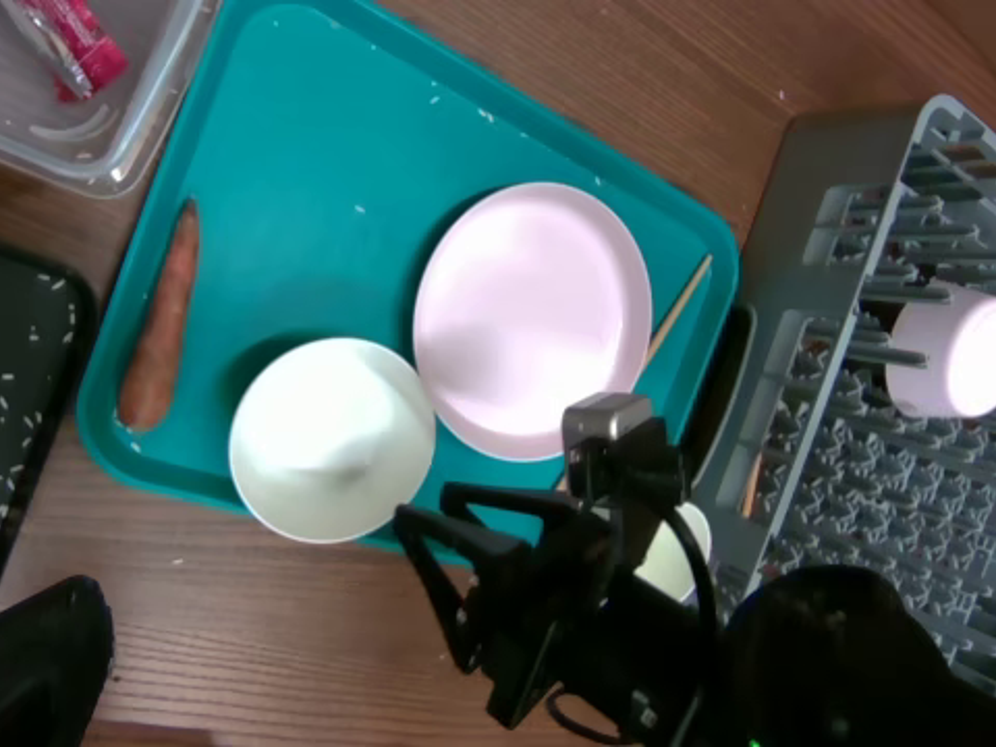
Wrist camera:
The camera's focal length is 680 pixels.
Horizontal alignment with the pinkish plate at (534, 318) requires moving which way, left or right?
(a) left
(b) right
(b) right

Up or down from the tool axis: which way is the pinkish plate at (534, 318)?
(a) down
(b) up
(a) down

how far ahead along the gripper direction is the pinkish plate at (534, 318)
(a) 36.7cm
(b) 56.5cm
(a) 36.7cm

